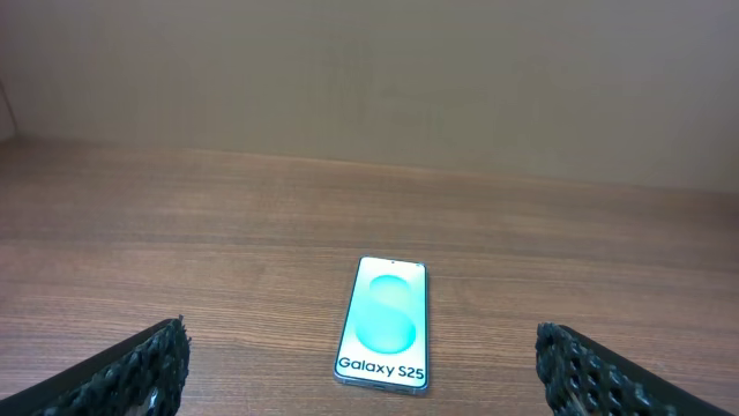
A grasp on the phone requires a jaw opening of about 6.7 cm.
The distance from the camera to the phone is 28.1 cm.
